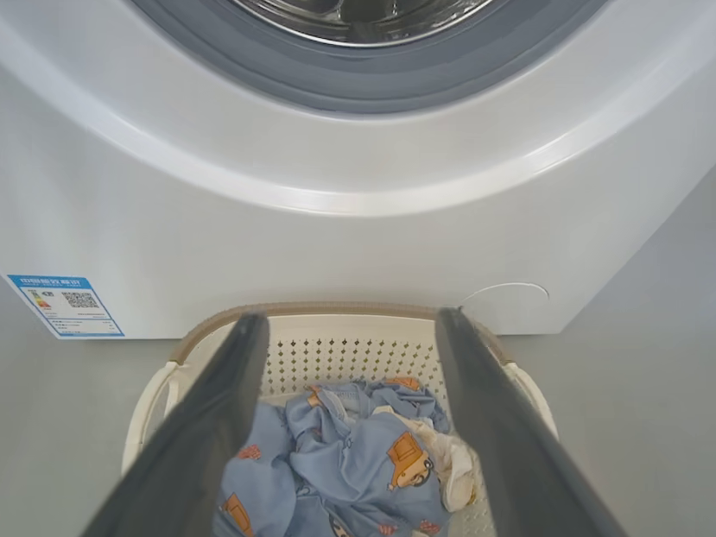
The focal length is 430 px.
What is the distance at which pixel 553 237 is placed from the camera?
0.371 metres

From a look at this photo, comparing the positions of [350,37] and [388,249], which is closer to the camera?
[350,37]

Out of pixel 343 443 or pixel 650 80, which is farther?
pixel 343 443

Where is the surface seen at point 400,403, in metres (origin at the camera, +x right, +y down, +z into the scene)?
(0.042, 0.134, 0.435)

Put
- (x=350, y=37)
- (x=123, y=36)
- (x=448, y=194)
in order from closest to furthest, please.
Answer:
(x=123, y=36)
(x=350, y=37)
(x=448, y=194)

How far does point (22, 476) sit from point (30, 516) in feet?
0.121

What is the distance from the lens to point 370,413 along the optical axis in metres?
0.399

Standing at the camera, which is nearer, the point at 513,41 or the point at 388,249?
the point at 513,41

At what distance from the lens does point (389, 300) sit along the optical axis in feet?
1.416

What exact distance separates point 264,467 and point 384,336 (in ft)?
0.488

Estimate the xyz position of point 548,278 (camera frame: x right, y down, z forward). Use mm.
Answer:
(187, 10, 423)

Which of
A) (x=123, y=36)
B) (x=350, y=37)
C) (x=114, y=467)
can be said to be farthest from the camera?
(x=114, y=467)

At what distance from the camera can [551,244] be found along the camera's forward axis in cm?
37.7

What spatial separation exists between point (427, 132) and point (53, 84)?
0.740 feet

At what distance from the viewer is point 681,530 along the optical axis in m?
0.419

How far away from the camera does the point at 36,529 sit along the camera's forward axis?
0.362 m

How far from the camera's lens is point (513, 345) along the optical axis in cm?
52.3

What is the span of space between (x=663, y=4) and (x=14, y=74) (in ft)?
1.182

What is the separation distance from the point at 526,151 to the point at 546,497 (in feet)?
0.933

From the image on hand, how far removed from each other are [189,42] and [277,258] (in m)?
0.178

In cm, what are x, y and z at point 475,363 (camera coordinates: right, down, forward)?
(2.4, 1.9, 8.8)

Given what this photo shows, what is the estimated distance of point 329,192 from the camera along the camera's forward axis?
1.069 ft

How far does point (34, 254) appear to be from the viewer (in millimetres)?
340
